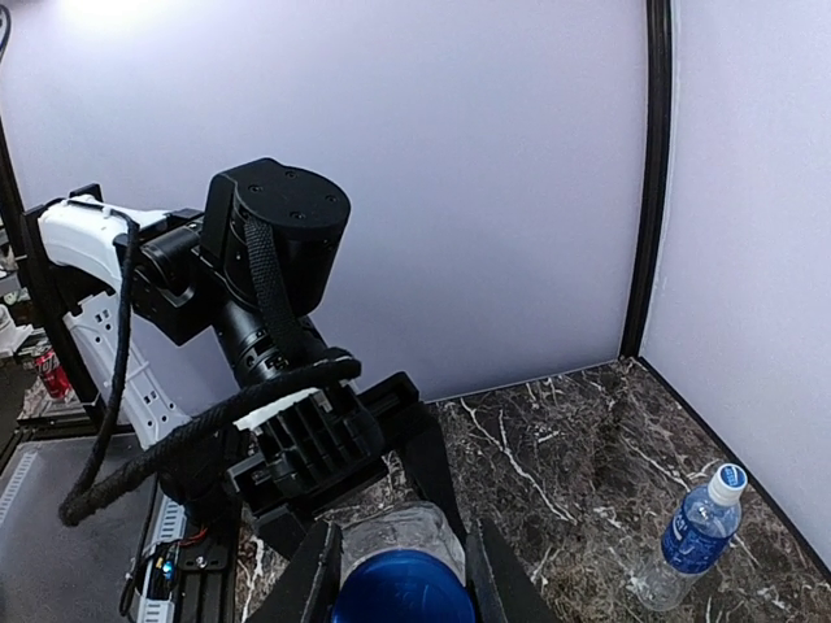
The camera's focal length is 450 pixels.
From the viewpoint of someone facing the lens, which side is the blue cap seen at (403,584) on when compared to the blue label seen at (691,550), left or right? Right.
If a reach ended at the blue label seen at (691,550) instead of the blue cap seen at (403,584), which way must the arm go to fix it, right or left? Left.
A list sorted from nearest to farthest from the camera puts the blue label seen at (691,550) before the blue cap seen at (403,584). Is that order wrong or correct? Wrong.
